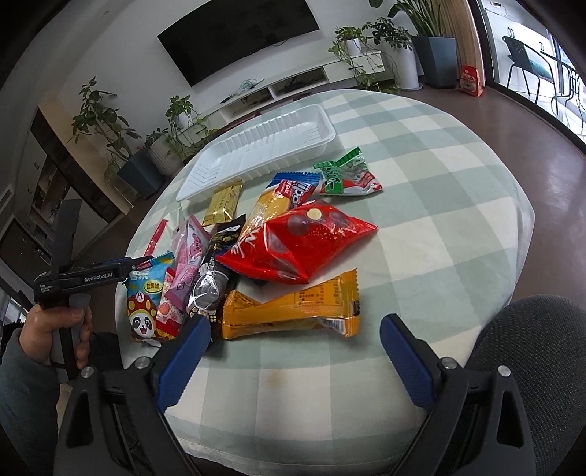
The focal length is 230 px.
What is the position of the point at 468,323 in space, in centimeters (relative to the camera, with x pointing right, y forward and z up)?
(11.8, 11.3, -4.7)

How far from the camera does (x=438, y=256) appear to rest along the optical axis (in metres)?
0.151

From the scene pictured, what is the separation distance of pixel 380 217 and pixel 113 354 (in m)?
0.382

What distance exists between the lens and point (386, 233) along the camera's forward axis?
0.595 ft

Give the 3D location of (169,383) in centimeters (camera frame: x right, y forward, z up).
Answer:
(-4.6, 6.3, -4.8)

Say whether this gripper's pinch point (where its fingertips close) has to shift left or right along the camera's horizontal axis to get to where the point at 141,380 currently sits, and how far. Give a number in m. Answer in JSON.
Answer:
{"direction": "left", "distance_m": 0.053}

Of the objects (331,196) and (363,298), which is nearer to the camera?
(363,298)

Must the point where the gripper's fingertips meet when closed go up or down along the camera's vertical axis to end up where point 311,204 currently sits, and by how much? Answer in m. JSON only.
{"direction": "up", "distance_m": 0.076}

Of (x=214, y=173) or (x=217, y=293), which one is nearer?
(x=217, y=293)

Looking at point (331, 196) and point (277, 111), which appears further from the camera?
point (277, 111)

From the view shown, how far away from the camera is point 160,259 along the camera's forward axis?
0.697 ft

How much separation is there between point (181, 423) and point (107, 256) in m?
2.631

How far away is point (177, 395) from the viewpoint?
0.066 metres

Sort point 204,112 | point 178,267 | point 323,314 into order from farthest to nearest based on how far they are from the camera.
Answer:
point 204,112 → point 178,267 → point 323,314

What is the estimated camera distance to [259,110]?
1787mm

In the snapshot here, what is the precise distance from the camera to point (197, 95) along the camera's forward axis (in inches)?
65.52

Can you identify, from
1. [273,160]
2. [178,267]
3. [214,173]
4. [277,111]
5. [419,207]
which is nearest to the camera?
[419,207]

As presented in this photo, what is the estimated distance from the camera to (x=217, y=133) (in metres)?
1.801

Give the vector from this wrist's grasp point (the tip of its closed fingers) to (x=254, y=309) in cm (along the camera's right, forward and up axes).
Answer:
(-3.1, 3.3, -0.5)

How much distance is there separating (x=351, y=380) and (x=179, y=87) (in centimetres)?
252.3

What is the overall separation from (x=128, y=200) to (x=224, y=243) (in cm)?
307.4

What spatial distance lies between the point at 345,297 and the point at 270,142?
0.362 m

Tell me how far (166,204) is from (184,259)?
301 mm

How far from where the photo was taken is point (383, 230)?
0.185 m

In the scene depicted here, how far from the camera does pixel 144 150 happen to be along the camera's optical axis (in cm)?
172.7

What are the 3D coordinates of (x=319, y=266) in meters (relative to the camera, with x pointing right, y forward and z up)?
(0.020, 0.175, -0.010)

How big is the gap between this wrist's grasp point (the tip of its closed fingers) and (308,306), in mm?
16
